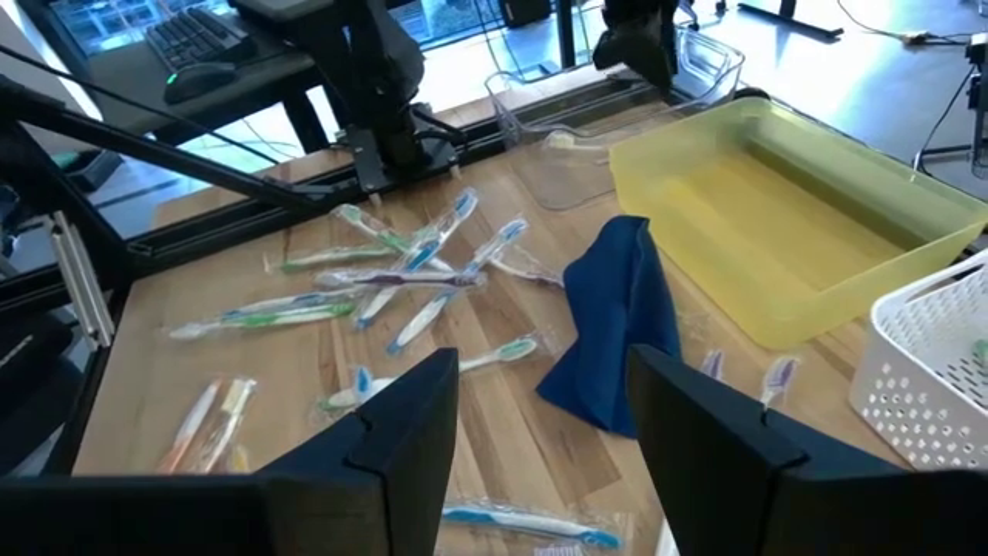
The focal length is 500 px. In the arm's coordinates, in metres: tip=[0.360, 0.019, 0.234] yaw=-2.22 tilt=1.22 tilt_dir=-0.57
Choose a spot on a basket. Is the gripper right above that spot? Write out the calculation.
Basket: pixel (920, 379)
Spot straight below the gripper: below the image
Error right in the image ≈ 0.179 m
Error up in the image ≈ 0.095 m
Image right, in the arm's axes = (cos(yaw), sin(yaw)) = (cos(-2.22), sin(-2.22)) = (-0.605, -0.797)
Image up, in the arm's axes = (-sin(yaw), cos(yaw)) = (0.797, -0.605)
Move = error right × image right + error up × image up = 0.179 × (-0.605, -0.797) + 0.095 × (0.797, -0.605) = (-0.033, -0.200) m
New position = tip + move = (0.360, 0.019) + (-0.033, -0.200) = (0.327, -0.181) m
Length of the move = √((-0.033)² + (-0.200)²) = 0.203 m
Lined up (within 0.02 m)? 0.203 ≥ 0.02, so no
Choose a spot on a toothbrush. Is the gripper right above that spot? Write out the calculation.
Toothbrush: pixel (460, 515)
Spot straight below the gripper: below the image
Error right in the image ≈ -0.092 m
Error up in the image ≈ 0.073 m
Image right, in the arm's axes = (cos(yaw), sin(yaw)) = (cos(-2.22), sin(-2.22)) = (-0.605, -0.797)
Image up, in the arm's axes = (-sin(yaw), cos(yaw)) = (0.797, -0.605)
Move = error right × image right + error up × image up = -0.092 × (-0.605, -0.797) + 0.073 × (0.797, -0.605) = (0.114, 0.029) m
New position = tip + move = (0.360, 0.019) + (0.114, 0.029) = (0.474, 0.048) m
Length of the move = √(0.114² + 0.029²) = 0.118 m
Lined up (within 0.02 m)? 0.118 ≥ 0.02, so no
